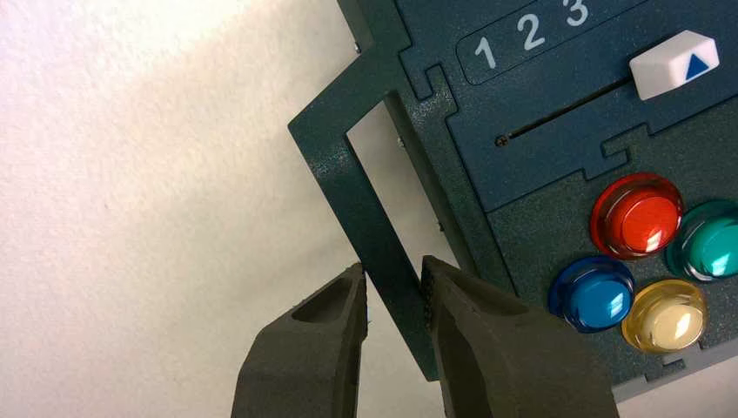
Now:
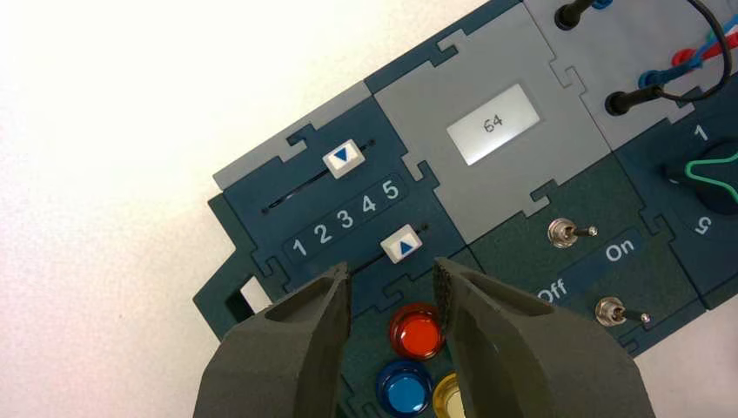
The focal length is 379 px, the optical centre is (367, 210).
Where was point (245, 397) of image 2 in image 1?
on the gripper
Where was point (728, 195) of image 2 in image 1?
out of view
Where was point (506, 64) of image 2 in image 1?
out of view
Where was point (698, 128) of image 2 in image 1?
out of view
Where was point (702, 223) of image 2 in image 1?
out of view
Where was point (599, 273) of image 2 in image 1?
out of view
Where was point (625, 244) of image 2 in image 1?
out of view
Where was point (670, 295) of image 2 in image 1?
out of view
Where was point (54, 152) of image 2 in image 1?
out of view
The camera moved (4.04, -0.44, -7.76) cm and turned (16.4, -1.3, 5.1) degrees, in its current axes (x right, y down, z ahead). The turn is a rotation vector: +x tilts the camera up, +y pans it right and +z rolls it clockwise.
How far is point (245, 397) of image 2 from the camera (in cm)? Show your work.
In image 1: it moves with the camera, so can't triangulate
Estimated depth ~ 6.9 cm
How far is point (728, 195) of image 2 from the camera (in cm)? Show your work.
In image 1: out of view, so can't triangulate
Estimated depth ~ 20.2 cm
